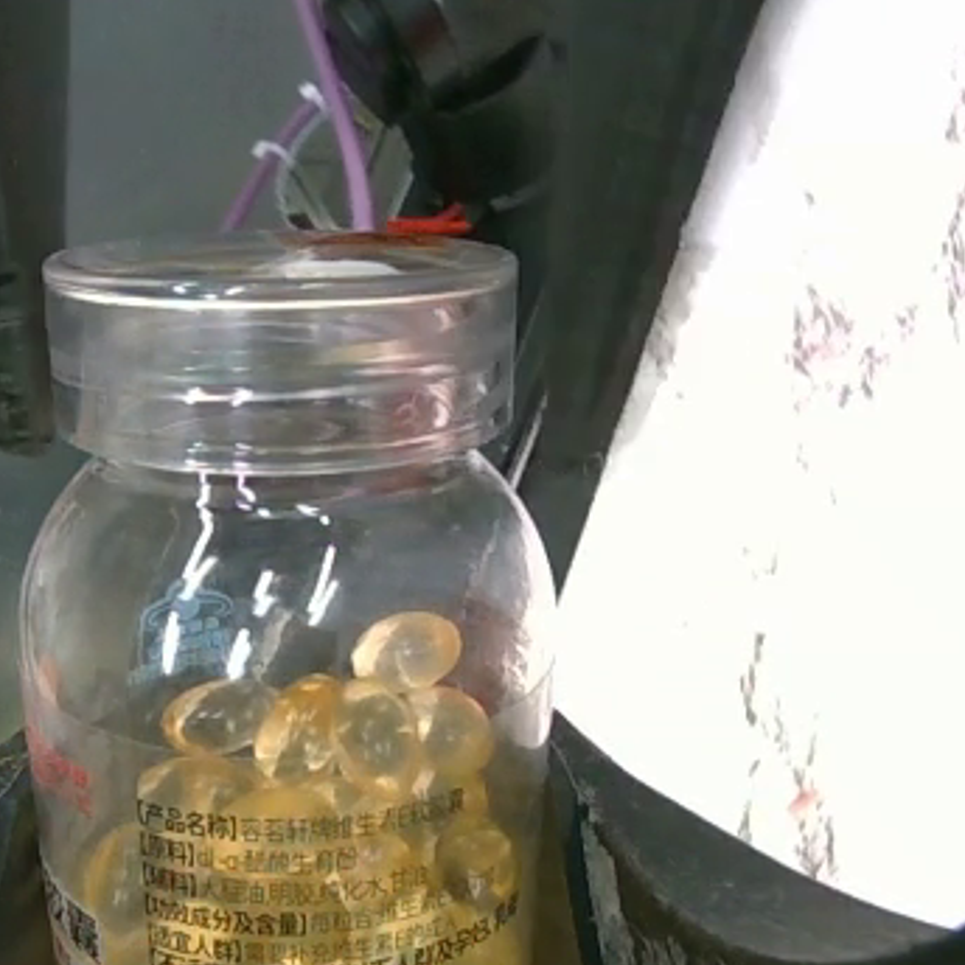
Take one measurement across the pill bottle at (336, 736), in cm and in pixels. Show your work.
Real size ≈ 4.7 cm
Edges: (29, 736), (545, 736)
Apparent size = 545 - 29 = 516 px
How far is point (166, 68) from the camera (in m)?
0.56
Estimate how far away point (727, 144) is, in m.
0.42
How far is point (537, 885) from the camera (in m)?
0.11
